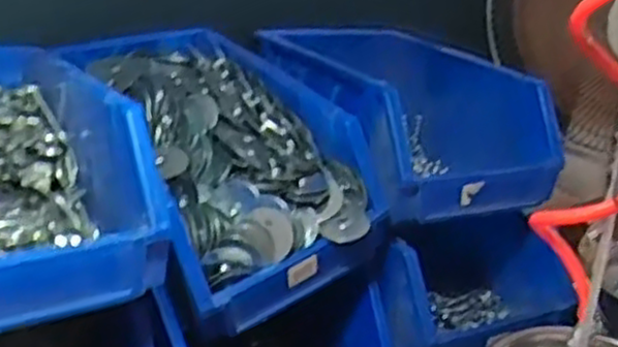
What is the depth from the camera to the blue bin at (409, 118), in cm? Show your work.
Edge pixels: (256, 33), (550, 195)
Real size parallel to the image plane ~ 36.1 cm
Apparent size = sqrt((550 - 256)**2 + (195 - 33)**2) = 336 px
Focal length ~ 790 px
Depth = focal length * real size / apparent size = 790 * 36.1 / 336 = 84.9 cm
